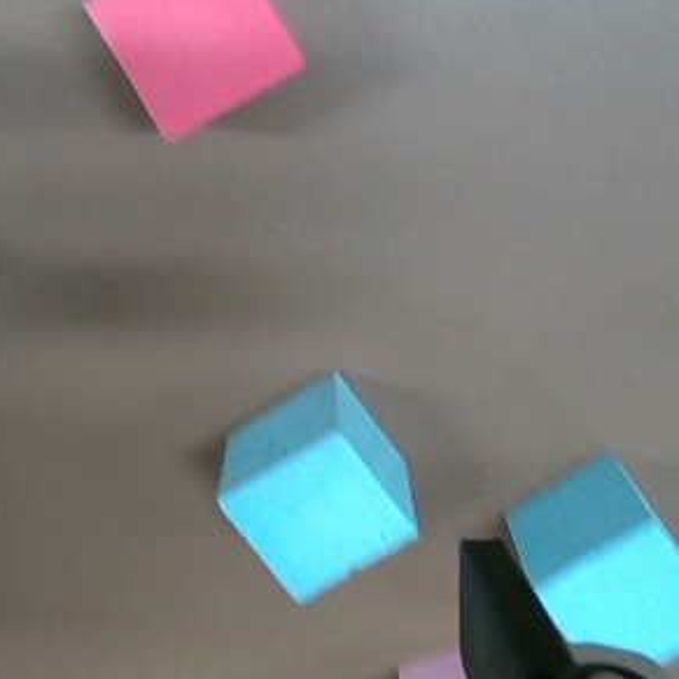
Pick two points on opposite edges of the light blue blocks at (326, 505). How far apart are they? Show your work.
Real size ≈ 7.9 cm
Opposite edges: (267, 412), (365, 568)
Size in pixels = sqrt((365 - 267)^2 + (568 - 412)^2) = 184 px
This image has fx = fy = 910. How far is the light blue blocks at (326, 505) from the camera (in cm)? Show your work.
Depth = focal length * real size / size in pixels = 910 * 7.9 / 184 = 39.1 cm
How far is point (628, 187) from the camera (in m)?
0.385
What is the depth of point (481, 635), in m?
0.134
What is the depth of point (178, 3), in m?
0.318
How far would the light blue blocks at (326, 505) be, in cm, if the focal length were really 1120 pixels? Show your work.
Depth = focal length * real size / size in pixels = 1120 * 7.9 / 184 = 48.1 cm
